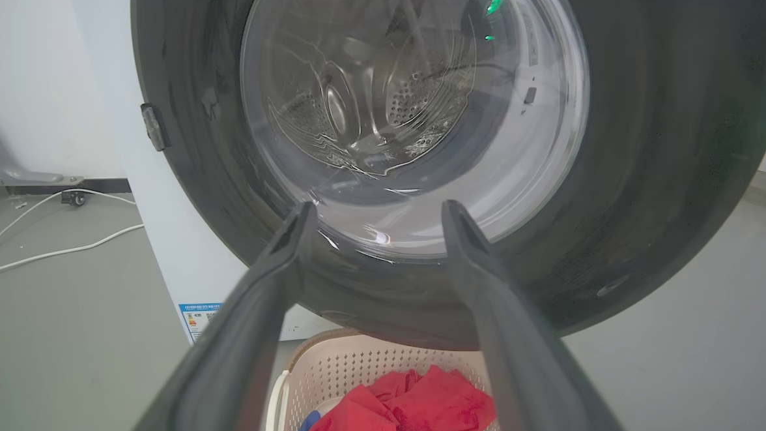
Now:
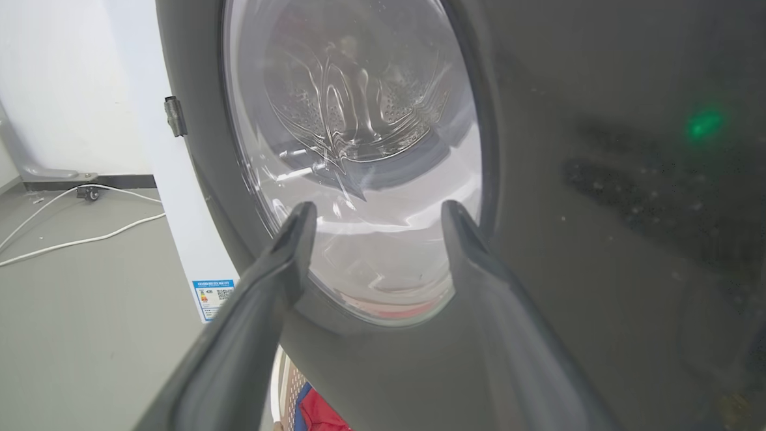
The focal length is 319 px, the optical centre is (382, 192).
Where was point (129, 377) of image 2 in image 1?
[111, 407]
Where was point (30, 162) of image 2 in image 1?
[12, 164]
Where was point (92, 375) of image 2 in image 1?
[70, 405]
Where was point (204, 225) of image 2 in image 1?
[190, 245]
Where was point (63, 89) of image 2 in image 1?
[45, 87]
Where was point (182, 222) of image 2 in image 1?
[166, 241]
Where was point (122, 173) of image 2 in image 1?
[109, 176]
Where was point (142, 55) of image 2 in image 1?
[114, 53]
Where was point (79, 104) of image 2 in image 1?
[63, 104]
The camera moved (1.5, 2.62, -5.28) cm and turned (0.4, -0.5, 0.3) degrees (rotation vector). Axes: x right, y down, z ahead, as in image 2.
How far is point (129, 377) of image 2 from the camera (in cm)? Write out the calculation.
In image 1: (111, 407)
Lens distortion: too large to triangulate
Estimated depth ≈ 54.1 cm
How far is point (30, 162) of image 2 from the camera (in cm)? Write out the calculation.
In image 1: (12, 164)
Lens distortion: too large to triangulate
Estimated depth ≈ 94.2 cm
